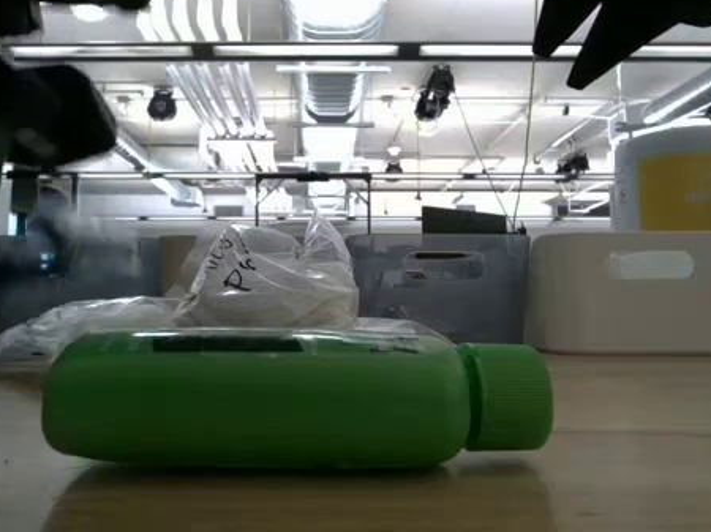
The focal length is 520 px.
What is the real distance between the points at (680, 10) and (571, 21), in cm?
8.7
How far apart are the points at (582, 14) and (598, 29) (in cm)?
6.7
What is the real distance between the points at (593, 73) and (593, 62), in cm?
0.7
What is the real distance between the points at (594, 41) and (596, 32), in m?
0.007
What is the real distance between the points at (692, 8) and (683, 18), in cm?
0.6
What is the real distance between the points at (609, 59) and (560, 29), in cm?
6.2
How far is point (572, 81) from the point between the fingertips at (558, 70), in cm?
2.7
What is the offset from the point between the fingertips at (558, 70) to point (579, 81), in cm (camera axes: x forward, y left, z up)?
1.7, -2.1, -0.1
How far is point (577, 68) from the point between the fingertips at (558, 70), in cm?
2.9
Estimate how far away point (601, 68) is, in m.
0.32
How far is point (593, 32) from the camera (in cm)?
33.0
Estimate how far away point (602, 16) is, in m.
0.33
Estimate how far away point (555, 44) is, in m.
0.28
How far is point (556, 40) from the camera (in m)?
0.28
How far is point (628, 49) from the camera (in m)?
0.32
